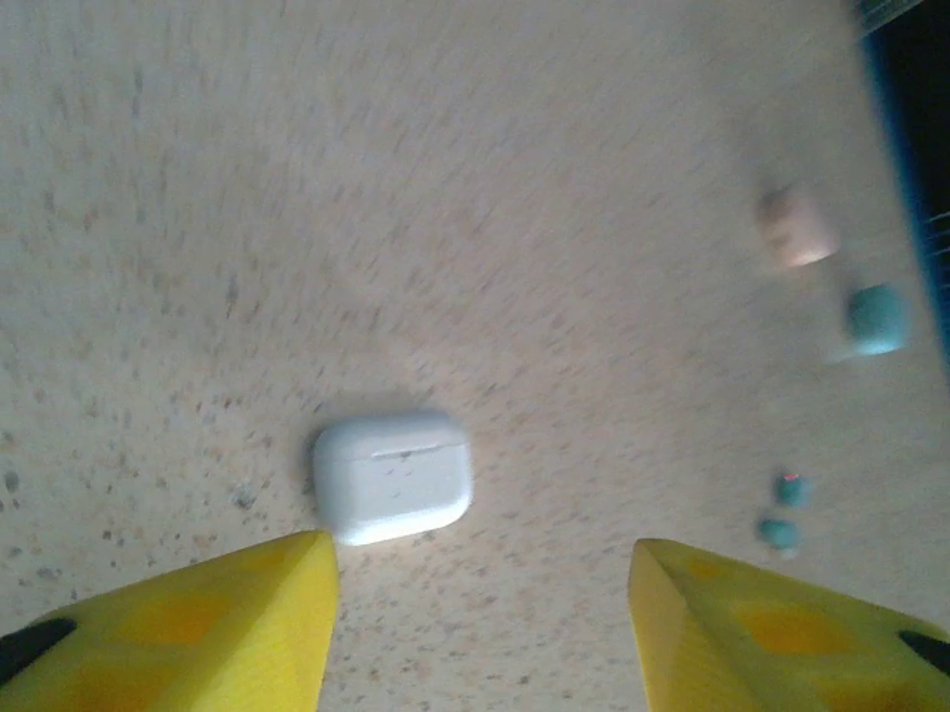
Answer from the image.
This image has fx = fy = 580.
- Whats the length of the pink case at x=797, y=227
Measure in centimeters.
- It's about 5.9 cm long.
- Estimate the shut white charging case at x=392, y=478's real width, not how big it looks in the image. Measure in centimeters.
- That'd be about 5.8 cm.
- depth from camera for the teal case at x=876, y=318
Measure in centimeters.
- Close to 44.0 cm.
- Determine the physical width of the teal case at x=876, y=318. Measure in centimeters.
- That'd be about 4.6 cm.
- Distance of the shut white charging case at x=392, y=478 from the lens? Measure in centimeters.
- Close to 20.3 cm.
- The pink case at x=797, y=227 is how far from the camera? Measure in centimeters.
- I'd estimate 40.6 cm.
